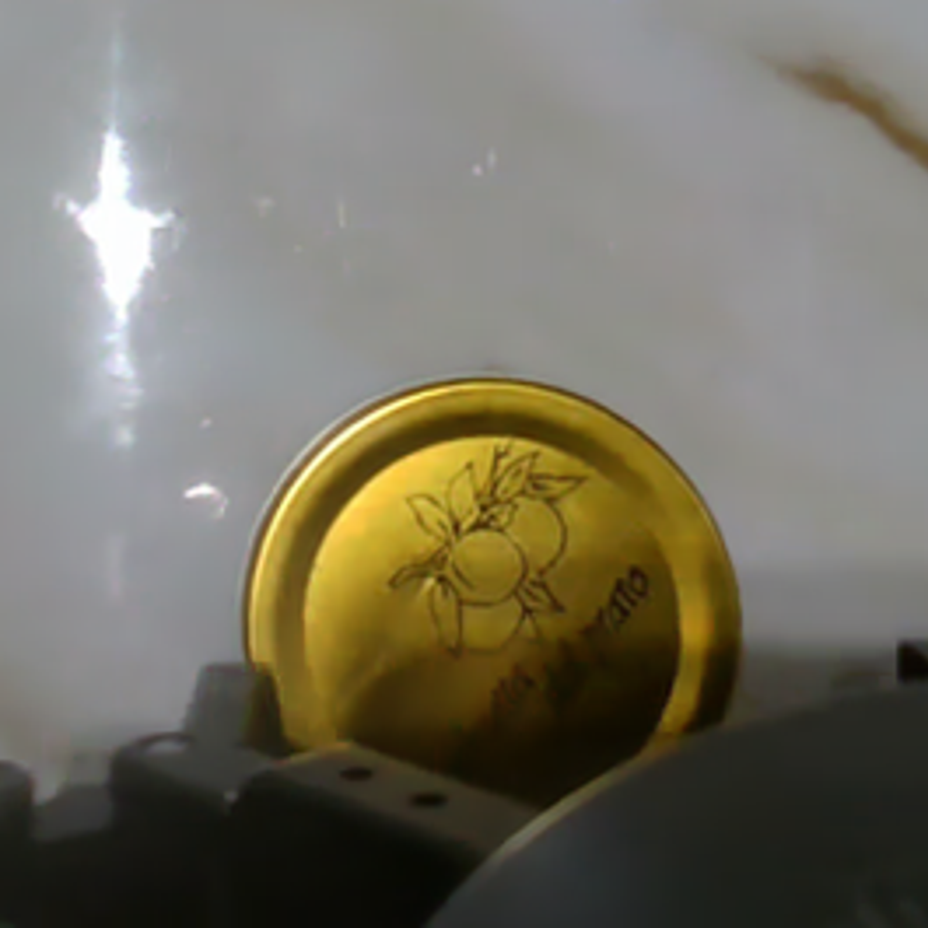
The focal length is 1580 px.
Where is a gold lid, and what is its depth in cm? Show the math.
Position in the image: (495, 590)
Opposite edges: (265, 530), (736, 637)
Size in the image = sqrt((736 - 265)**2 + (637 - 530)**2) = 483 px
Actual size ~ 6.9 cm
Distance from the camera = focal length * actual size / size in the image = 1580 * 6.9 / 483 = 22.6 cm
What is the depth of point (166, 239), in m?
0.242
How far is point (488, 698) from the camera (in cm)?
22.2
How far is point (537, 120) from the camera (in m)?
0.245
